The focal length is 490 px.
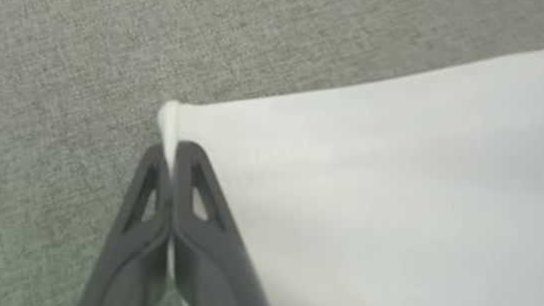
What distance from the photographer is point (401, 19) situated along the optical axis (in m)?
0.141

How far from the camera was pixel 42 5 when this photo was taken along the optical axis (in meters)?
0.128

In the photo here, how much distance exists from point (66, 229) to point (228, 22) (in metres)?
0.070

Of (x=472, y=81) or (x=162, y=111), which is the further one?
(x=472, y=81)

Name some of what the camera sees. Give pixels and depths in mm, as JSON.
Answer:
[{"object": "white sleeve", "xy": [477, 214], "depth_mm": 127}]

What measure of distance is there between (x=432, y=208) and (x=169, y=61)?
0.074 metres

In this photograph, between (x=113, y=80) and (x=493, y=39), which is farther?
(x=493, y=39)

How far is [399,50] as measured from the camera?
0.137 meters

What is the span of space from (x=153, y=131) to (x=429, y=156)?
6.8 centimetres

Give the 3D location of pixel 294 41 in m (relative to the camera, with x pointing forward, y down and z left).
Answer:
(0.133, -0.030, -0.006)

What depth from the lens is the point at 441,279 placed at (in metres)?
0.118

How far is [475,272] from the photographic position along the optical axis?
0.396 ft

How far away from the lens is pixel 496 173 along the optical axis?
133 millimetres

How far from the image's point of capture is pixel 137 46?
12.6 cm

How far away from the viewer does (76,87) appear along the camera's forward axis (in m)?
0.118

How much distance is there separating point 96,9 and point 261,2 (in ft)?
0.152

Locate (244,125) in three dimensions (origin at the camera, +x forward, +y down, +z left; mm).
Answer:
(122, -7, 7)
